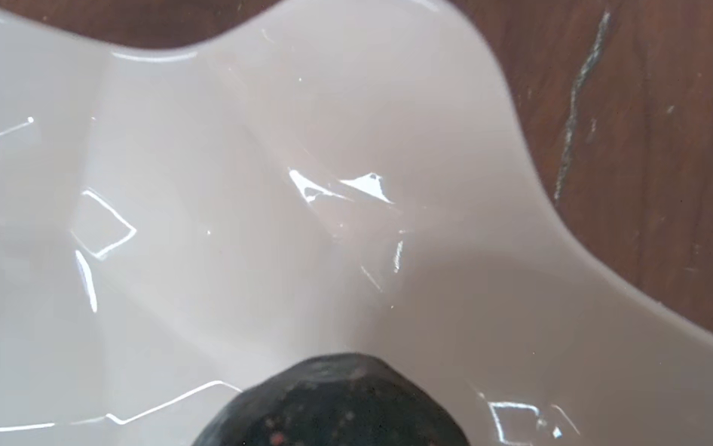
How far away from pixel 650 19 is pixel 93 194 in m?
0.164

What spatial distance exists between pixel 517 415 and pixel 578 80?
92mm

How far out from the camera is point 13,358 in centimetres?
13.3

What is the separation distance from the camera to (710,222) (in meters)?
0.150

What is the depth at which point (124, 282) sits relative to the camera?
138 millimetres

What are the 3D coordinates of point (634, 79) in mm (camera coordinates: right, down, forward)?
(79, -37, 153)

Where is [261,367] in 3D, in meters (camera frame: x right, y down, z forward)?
(-0.026, 0.038, 0.136)

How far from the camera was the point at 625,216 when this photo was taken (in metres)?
0.150

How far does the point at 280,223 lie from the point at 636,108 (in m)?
0.106

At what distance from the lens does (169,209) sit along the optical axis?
140 millimetres

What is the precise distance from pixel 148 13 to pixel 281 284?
0.086 metres

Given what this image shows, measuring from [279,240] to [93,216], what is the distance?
2.06 inches

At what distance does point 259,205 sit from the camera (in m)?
0.141

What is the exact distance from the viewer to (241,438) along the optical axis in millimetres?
77

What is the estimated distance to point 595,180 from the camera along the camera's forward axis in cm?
15.1

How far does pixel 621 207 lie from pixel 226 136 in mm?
115

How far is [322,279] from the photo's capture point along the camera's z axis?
139 millimetres

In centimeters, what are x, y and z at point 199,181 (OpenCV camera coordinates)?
(-4.4, -1.0, 14.2)
